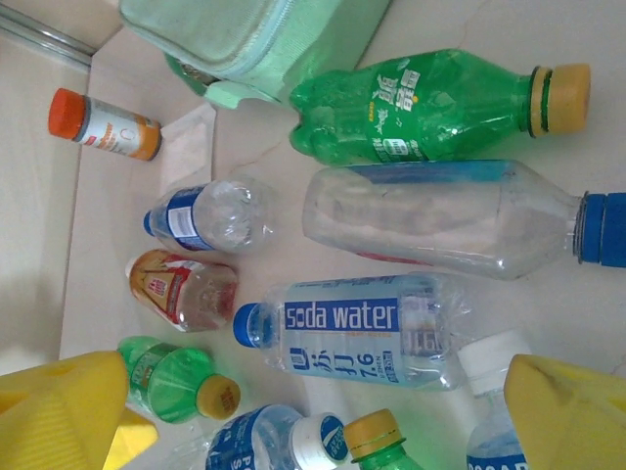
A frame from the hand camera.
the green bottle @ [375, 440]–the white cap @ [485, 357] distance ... 7 cm.
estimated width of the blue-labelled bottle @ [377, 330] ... 5 cm.
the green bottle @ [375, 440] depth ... 19 cm.
